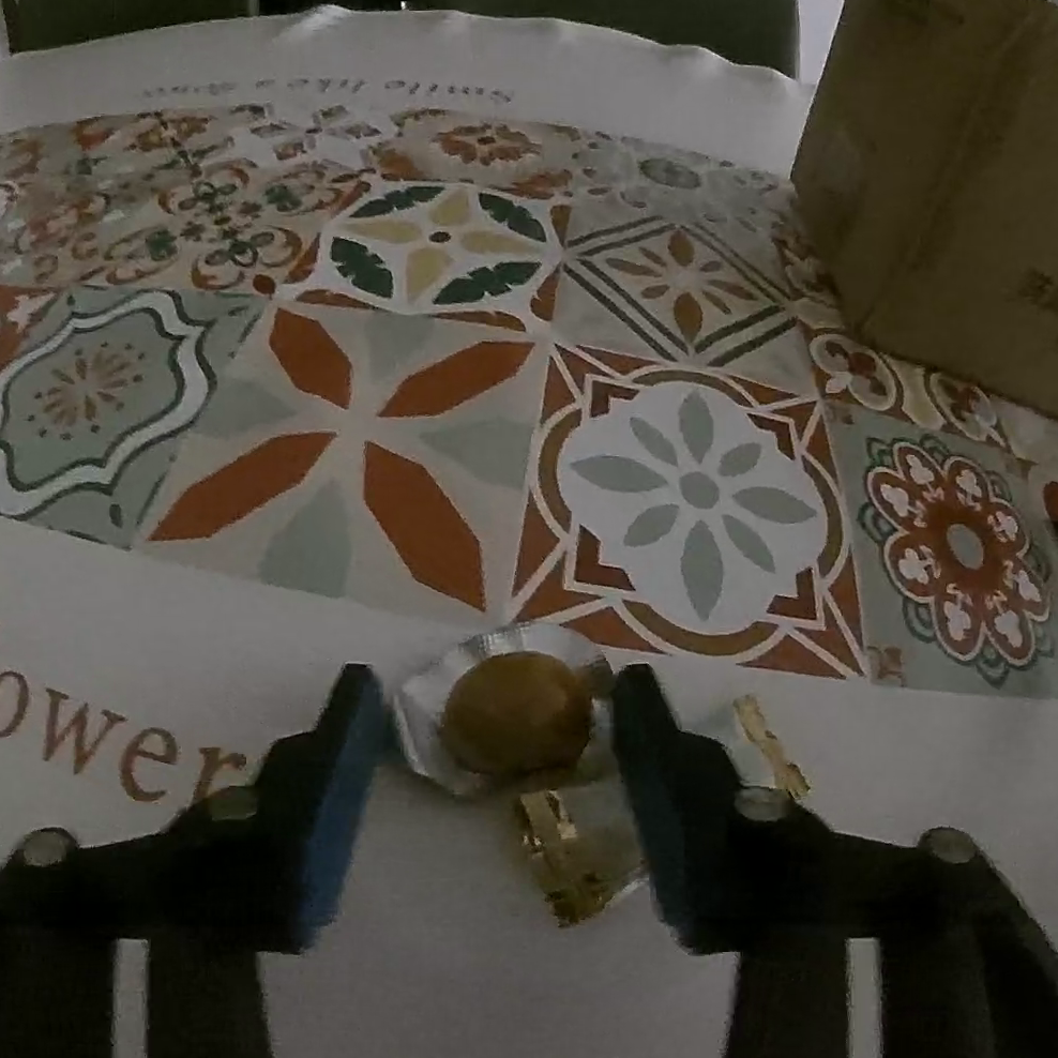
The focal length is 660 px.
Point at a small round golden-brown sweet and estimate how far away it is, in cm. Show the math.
Pixel: (517, 712)
Edges: (444, 714), (591, 714)
Size in the image = 591 - 444 = 147 px
Real size ~ 2.6 cm
Depth = focal length * real size / size in the image = 660 * 2.6 / 147 = 11.7 cm
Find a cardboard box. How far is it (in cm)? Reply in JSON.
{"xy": [1017, 218], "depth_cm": 14.6}
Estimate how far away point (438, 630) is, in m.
0.136
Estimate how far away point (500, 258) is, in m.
0.217
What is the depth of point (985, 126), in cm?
12.7
